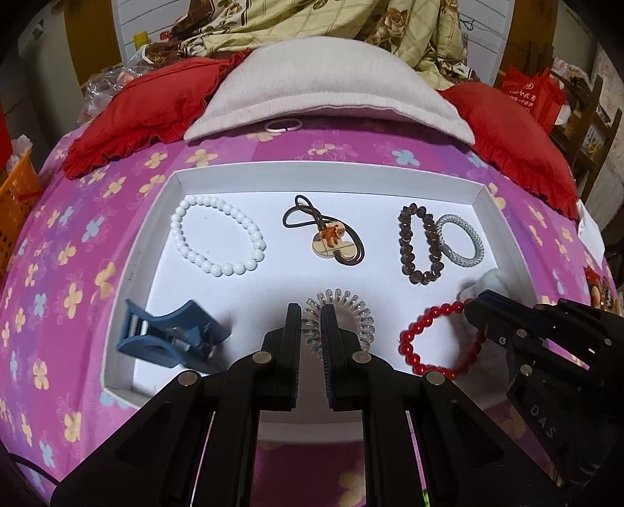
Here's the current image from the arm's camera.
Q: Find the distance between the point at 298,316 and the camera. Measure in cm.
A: The camera is 10.8 cm from the point at 298,316.
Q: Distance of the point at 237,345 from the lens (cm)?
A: I'd say 15.4 cm.
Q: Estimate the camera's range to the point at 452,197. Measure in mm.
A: Its depth is about 230 mm.
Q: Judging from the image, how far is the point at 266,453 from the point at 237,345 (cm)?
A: ~7.9 cm
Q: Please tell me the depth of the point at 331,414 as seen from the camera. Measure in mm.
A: It's about 131 mm away.
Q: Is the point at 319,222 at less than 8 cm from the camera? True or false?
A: False
